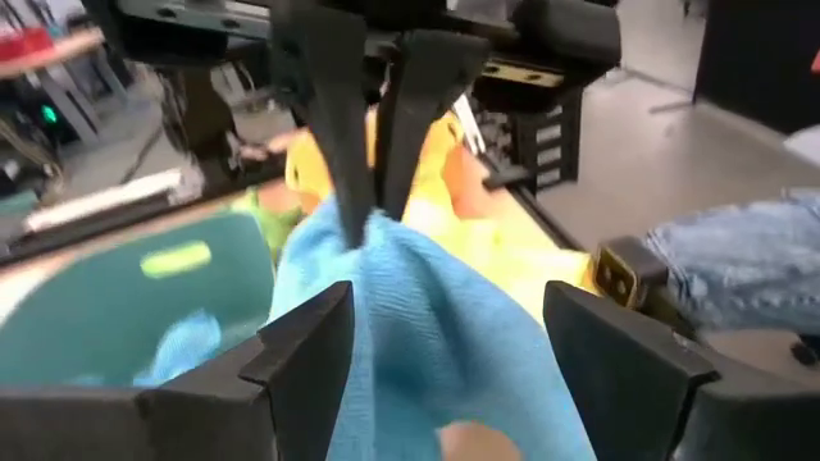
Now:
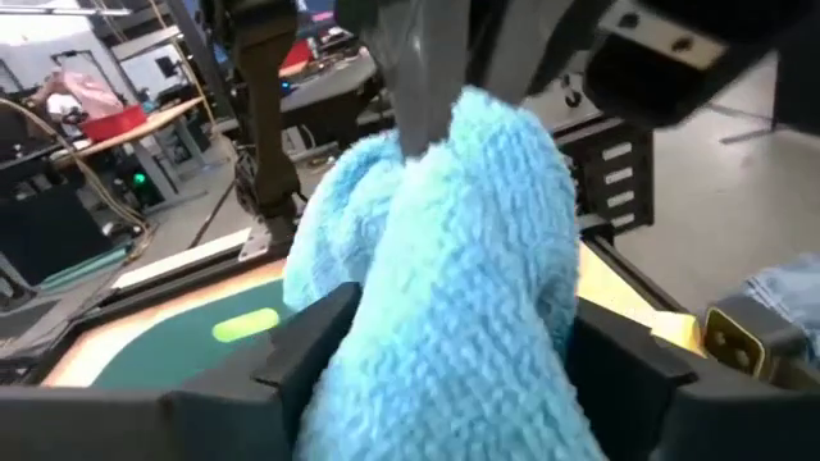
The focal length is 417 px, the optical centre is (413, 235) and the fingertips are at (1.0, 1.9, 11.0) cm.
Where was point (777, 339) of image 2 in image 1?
[647, 272]
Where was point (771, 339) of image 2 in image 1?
[643, 271]
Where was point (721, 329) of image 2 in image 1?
[609, 264]
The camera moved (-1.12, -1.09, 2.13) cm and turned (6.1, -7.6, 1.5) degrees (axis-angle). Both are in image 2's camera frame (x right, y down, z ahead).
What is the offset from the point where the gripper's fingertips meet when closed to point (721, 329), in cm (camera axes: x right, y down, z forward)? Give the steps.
In image 1: (609, 264)
Lens distortion: small, but the parallax is too slight for a reliable depth
Estimated depth ~ 27.1 cm
Right of the camera ~ 20.4 cm
Down from the camera ~ 6.2 cm
Offset = (right, down, depth) - fingertips = (20.4, 6.2, 27.1) - (1.0, 1.9, 11.0) = (19.4, 4.3, 16.1) cm
Would closing now pinch that exact spot? no
